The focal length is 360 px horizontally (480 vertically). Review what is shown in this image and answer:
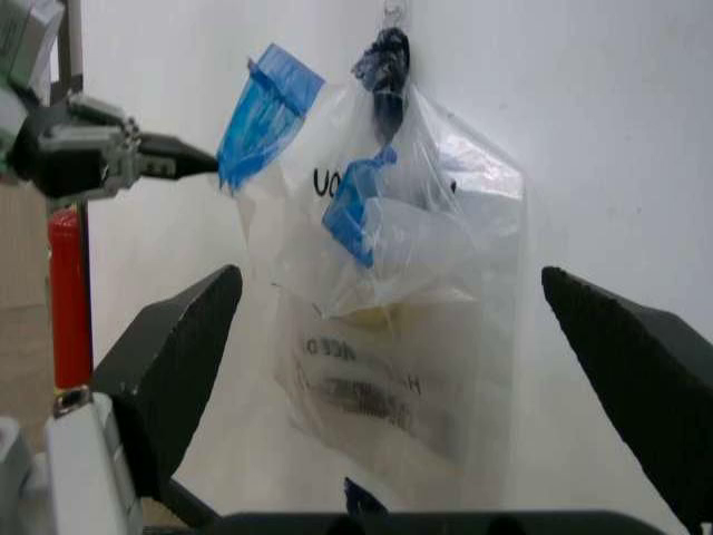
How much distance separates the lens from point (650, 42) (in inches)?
11.67

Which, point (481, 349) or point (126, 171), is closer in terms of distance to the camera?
point (126, 171)

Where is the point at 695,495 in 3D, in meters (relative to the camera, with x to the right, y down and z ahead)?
(0.069, 0.034, 0.071)

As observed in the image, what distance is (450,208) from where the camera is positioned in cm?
35.9

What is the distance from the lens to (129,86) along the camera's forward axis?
2.332 ft

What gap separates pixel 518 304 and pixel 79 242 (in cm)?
97.8

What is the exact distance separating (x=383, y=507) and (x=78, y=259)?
33.69 inches

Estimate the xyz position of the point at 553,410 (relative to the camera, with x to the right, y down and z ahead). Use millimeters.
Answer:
(198, 103, 350)

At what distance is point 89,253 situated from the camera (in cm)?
84.4

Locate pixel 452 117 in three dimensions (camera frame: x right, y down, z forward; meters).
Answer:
(0.107, -0.121, 0.378)

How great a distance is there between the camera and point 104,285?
817 millimetres

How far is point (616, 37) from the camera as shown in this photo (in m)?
0.307

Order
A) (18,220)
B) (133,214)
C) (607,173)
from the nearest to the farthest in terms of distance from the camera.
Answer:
(607,173) → (133,214) → (18,220)

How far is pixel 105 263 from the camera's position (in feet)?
2.648

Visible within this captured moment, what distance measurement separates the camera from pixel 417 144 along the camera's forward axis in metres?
0.393

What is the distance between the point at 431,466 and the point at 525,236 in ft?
0.719

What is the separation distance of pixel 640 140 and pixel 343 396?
367mm

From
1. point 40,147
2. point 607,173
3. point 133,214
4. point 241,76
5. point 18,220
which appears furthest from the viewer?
point 18,220

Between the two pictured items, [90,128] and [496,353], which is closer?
[90,128]

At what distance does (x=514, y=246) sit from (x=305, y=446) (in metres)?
0.353

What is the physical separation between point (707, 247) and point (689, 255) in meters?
0.012

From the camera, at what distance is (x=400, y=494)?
44.3cm

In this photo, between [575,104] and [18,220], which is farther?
[18,220]
